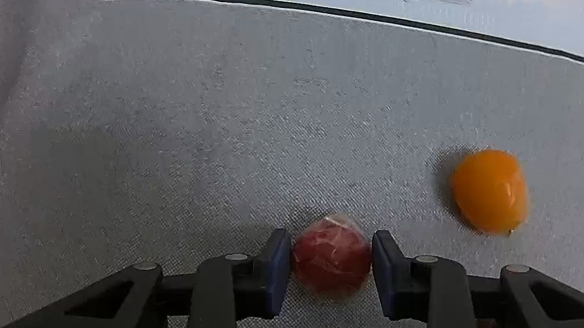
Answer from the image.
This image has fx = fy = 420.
Pick the nearer of the small orange fruit at pixel (488, 183) and the red fruit at pixel (333, 253).
the red fruit
The red fruit at pixel (333, 253) width? A rough figure will do.
0.03m
Camera-to-grey cloth at pixel (78, 135) range? A rough figure will do.
0.18m
